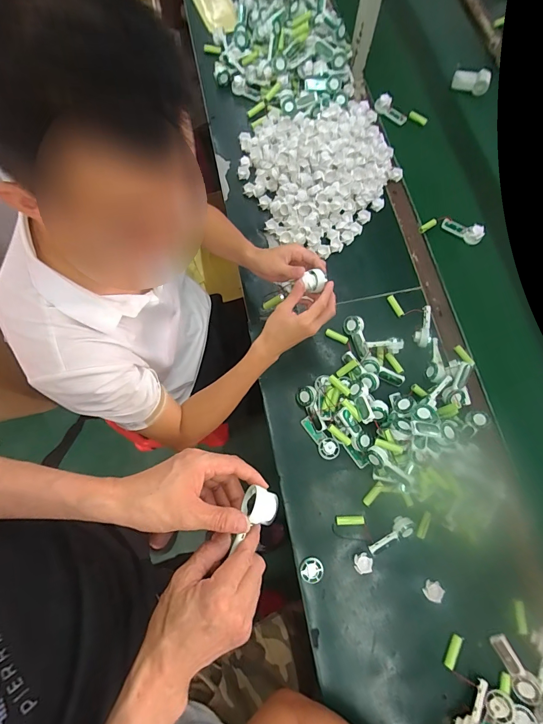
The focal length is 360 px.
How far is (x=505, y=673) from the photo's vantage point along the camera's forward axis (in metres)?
0.598

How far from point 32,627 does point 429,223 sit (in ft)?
3.262

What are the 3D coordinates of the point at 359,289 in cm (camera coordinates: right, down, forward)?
(20.2, -16.5, 82.5)

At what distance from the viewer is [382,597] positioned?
64.4 centimetres

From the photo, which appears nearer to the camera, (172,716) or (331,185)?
(172,716)

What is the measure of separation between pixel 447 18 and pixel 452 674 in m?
2.079

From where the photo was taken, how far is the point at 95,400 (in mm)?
526

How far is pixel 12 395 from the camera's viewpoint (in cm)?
114.5

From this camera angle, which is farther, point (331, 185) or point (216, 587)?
point (331, 185)

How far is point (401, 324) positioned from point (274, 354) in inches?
13.02

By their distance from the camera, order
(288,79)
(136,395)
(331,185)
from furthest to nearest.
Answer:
(288,79)
(331,185)
(136,395)

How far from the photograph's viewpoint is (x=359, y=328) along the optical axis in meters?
0.762

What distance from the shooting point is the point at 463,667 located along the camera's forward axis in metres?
0.602

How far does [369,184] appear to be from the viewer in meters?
0.867

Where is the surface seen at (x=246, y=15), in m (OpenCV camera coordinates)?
(-0.073, -1.024, 1.068)

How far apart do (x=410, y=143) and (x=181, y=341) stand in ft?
2.681

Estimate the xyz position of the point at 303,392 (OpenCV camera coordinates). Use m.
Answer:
(0.063, 0.061, 0.725)

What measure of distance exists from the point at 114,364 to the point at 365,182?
0.711 meters

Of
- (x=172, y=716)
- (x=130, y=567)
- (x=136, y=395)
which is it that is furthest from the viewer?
(x=136, y=395)

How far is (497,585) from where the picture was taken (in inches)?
24.20

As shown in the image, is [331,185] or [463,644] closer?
[463,644]

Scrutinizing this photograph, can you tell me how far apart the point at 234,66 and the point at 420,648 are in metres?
1.414

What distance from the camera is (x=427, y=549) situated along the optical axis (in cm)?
65.0
